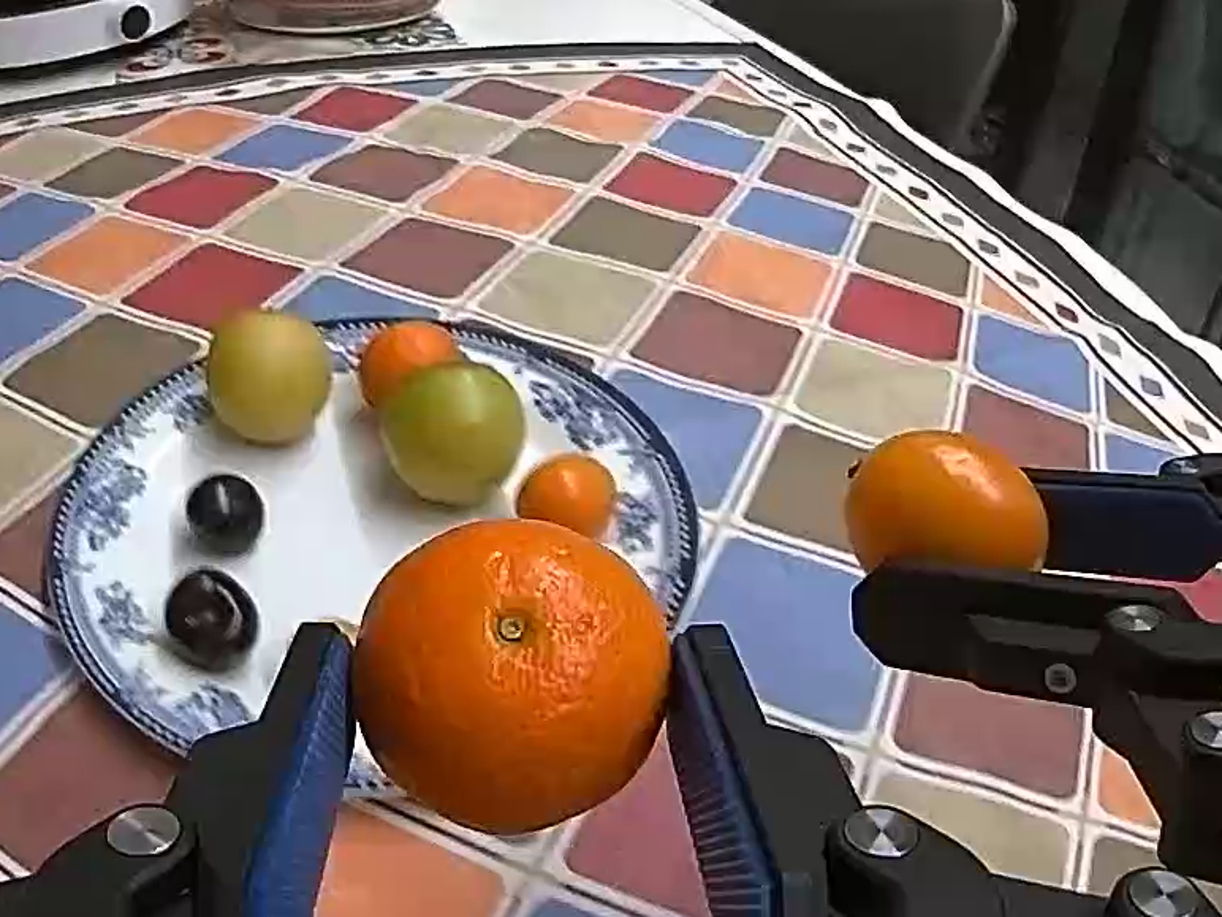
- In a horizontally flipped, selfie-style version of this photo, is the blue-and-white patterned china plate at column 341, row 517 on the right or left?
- Right.
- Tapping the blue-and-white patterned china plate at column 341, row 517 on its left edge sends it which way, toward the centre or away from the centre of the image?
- Toward the centre.
